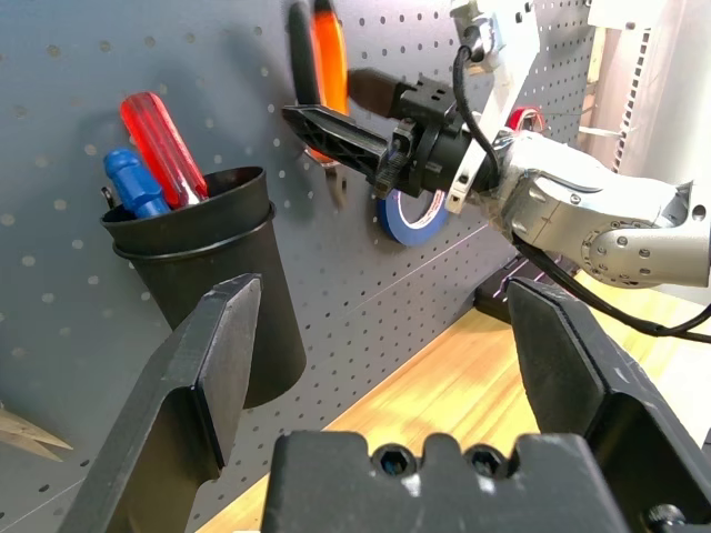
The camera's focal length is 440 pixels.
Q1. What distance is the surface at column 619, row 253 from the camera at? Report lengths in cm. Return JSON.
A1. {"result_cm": 25.2}

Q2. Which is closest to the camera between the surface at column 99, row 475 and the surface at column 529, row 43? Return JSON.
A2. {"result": "surface at column 99, row 475"}

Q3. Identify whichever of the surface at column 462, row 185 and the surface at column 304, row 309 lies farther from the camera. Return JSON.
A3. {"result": "surface at column 304, row 309"}

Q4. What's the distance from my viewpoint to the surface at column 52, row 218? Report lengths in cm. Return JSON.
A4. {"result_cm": 24.2}

